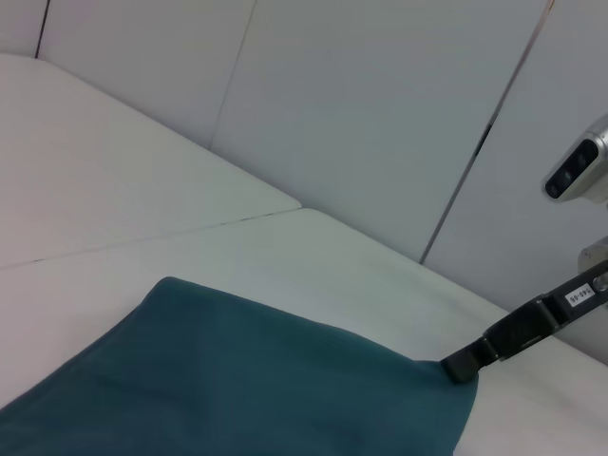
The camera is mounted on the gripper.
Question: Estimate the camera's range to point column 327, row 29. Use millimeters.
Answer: It's roughly 819 mm from the lens.

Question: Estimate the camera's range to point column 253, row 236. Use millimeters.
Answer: It's roughly 663 mm from the lens.

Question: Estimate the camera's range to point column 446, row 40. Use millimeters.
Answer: It's roughly 752 mm from the lens.

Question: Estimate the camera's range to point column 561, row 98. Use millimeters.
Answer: It's roughly 703 mm from the lens.

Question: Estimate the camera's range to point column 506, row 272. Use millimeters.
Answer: It's roughly 766 mm from the lens.

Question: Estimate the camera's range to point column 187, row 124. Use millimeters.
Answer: It's roughly 946 mm from the lens.

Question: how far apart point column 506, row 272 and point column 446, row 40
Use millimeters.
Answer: Best guess: 312 mm.

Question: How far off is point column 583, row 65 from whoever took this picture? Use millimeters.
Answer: Close to 687 mm.

